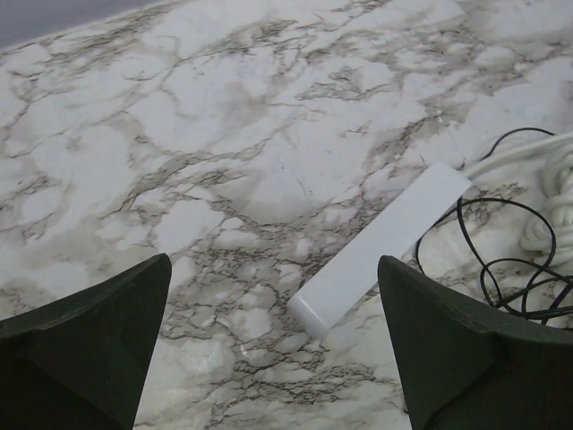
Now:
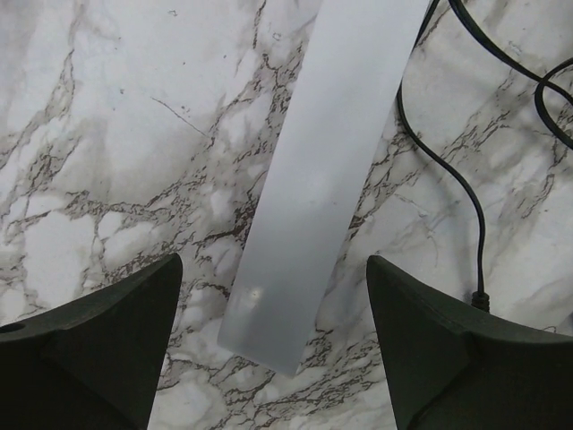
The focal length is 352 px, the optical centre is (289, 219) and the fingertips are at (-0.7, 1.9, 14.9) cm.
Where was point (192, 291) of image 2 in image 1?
[257, 285]
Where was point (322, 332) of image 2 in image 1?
[323, 349]
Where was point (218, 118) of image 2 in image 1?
[325, 206]
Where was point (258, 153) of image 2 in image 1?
[336, 232]
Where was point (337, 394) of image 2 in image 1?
[311, 396]
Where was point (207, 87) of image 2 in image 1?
[327, 189]
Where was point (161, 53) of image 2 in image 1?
[313, 163]
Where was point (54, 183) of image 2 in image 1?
[215, 187]
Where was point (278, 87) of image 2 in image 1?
[362, 209]
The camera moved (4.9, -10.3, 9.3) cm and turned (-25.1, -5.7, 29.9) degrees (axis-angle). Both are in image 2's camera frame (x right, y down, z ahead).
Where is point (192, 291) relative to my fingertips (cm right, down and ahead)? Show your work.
Same point in image 1: (257, 285)
Lens distortion: small
Without the rotation = (257, 285) rotated by (25.1, 5.7, -29.9) degrees = (288, 133)
Parallax in y = 133 - 291 = -158 px
Pixels from centre = 133 - 219 = -86 px
Depth = (focal length × move down - pixels from centre × move ahead) / parallax = (352 × (-10.3) - (-86) × 9.3) / (-158) = (-3625.6 - (-799.8)) / (-158) = -2825.8 / (-158) = 17.9 cm
Right of the camera = (x - centre x) × depth / focal length = (192 - 289) × 17.9 / 352 = -4.9 cm
Down from the camera = (y - centre y) × depth / focal length = (291 - 219) × 17.9 / 352 = 3.7 cm
Offset = (right, down, depth) - fingertips = (-4.9, 3.7, 17.9) - (-0.7, 1.9, 14.9) = (-4.2, 1.8, 3.0) cm
If I closed now, would that point be between the fingertips? no
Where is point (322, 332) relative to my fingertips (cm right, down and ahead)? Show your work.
Same point in image 1: (323, 349)
Lens distortion: small
Without the rotation = (323, 349) rotated by (25.1, 5.7, -29.9) degrees = (375, 155)
Parallax in y = 155 - 332 = -177 px
Pixels from centre = 155 - 219 = -64 px
Depth = (focal length × move down - pixels from centre × move ahead) / parallax = (352 × (-10.3) - (-64) × 9.3) / (-177) = (-3625.6 - (-595.2)) / (-177) = -3030.4 / (-177) = 17.1 cm
Right of the camera = (x - centre x) × depth / focal length = (322 - 289) × 17.1 / 352 = 1.6 cm
Down from the camera = (y - centre y) × depth / focal length = (332 - 219) × 17.1 / 352 = 5.5 cm
Offset = (right, down, depth) - fingertips = (1.6, 5.5, 17.1) - (-0.7, 1.9, 14.9) = (2.3, 3.6, 2.2) cm
If I closed now, would that point be between the fingertips? no
